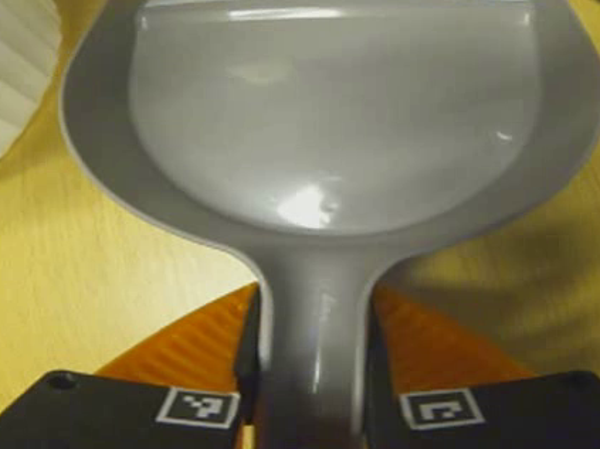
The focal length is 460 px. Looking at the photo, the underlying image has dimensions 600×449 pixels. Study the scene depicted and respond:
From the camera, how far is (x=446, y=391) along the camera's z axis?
3.22 inches

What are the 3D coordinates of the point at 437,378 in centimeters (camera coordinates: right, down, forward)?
(3.0, 4.1, 9.3)

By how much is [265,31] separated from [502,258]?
153 millimetres

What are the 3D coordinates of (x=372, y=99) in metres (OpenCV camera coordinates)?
(0.030, -0.058, 0.178)

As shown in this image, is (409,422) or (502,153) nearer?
(409,422)

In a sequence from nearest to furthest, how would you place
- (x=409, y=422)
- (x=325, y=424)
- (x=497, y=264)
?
1. (x=409, y=422)
2. (x=325, y=424)
3. (x=497, y=264)

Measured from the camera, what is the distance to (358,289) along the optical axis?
0.126 m

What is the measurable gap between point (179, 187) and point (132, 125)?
1.59 inches

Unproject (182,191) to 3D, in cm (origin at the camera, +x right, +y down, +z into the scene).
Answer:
(-4.7, -1.4, 17.5)

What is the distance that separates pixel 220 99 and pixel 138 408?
0.148 metres

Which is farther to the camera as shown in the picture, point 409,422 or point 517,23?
point 517,23

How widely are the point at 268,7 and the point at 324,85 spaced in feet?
0.178

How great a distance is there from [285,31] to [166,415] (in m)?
0.180

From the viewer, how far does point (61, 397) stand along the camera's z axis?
7.5 centimetres

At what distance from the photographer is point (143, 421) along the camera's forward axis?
0.073m

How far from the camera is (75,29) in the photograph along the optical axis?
0.221 meters

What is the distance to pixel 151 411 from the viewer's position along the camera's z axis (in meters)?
0.076

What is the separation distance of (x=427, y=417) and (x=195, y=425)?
0.042 m

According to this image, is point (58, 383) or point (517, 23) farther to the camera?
point (517, 23)

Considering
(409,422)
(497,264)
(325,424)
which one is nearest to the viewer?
(409,422)

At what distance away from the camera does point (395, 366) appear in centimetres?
9.9

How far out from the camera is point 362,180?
17.1cm

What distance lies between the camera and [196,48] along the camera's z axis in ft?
0.618
